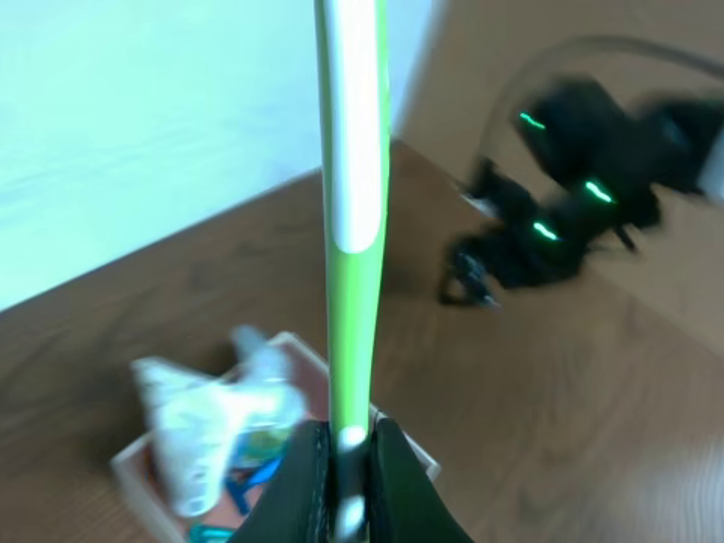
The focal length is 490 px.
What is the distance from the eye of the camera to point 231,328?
58.5 cm

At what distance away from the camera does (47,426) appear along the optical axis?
1.484 ft

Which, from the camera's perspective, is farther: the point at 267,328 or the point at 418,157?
the point at 418,157

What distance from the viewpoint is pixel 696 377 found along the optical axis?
0.736m

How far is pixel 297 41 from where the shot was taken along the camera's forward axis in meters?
0.625

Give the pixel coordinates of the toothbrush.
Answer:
(350, 180)

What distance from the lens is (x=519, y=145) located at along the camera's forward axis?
0.835 m

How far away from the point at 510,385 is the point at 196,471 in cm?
42.1

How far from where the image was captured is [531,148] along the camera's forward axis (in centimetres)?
41.0

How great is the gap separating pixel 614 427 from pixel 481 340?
0.193 meters

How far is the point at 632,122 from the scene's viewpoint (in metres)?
0.336

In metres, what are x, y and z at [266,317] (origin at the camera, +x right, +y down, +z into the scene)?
(-0.121, 0.058, 0.610)

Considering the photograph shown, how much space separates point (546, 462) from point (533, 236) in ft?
0.972

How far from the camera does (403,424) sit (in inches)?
21.92

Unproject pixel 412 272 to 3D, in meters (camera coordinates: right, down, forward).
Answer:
(0.074, 0.001, 0.737)

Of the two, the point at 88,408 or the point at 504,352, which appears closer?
the point at 88,408

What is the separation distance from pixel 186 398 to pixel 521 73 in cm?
71.9

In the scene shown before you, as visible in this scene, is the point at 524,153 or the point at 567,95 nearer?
the point at 567,95
